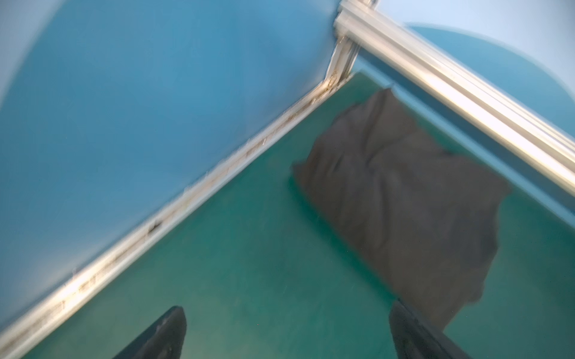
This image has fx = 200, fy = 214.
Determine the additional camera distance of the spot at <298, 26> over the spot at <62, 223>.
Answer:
It's 8 centimeters deeper.
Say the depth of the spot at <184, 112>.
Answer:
The depth is 20 centimeters.
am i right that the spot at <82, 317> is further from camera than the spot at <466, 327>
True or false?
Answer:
False
